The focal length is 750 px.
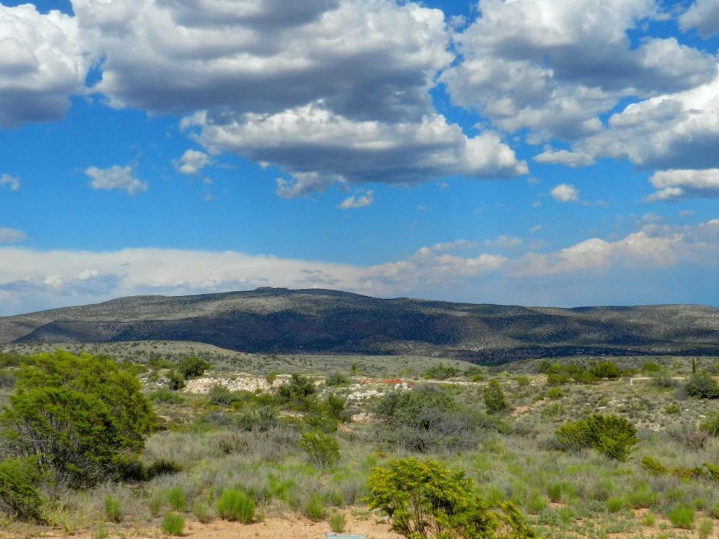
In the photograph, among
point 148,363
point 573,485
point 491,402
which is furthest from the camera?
point 148,363

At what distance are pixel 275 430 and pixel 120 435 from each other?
32.8 feet

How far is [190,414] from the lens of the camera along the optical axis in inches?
1328

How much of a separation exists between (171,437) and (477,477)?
35.3 ft

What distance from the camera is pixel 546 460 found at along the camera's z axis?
2048 cm

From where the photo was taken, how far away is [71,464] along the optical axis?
14.7 metres

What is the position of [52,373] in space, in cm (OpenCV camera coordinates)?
(-655, 222, 1584)

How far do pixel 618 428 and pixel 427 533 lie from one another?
44.6ft

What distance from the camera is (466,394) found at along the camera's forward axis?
43751mm

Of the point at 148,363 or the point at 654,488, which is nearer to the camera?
the point at 654,488

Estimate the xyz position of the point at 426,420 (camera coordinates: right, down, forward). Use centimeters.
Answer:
(236, 540, 2674)

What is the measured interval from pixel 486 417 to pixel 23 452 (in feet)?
61.6

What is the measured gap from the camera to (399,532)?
898cm

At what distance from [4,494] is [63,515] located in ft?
3.71

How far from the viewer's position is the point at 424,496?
8.78m

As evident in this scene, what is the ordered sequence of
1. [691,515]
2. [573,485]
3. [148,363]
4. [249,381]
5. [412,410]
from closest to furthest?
1. [691,515]
2. [573,485]
3. [412,410]
4. [249,381]
5. [148,363]

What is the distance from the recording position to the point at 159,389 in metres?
43.8

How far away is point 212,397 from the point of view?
40293mm

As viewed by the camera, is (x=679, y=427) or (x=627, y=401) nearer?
(x=679, y=427)

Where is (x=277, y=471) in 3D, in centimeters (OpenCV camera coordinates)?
(-192, 473, 1749)

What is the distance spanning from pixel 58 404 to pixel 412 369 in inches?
2354

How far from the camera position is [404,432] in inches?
965

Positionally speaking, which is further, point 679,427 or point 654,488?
point 679,427
